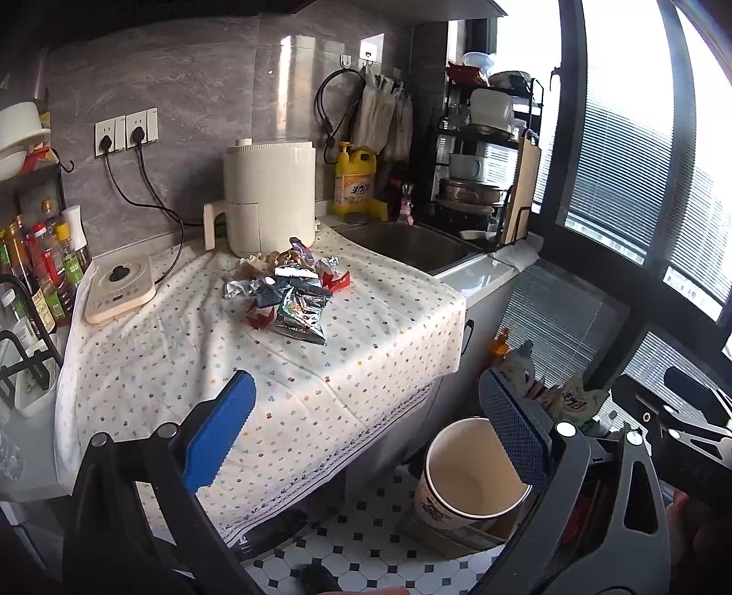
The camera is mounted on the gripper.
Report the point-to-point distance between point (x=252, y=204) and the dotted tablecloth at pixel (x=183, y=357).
around 32.8 centimetres
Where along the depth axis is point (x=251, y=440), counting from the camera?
around 28.5 centimetres
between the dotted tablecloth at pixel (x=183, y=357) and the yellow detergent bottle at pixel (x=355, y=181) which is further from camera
the yellow detergent bottle
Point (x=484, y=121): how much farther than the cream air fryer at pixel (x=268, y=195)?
around 12.7 centimetres
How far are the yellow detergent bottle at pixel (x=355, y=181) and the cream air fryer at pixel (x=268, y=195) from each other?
around 39.6 centimetres
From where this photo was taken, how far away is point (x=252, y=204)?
around 51.6 centimetres
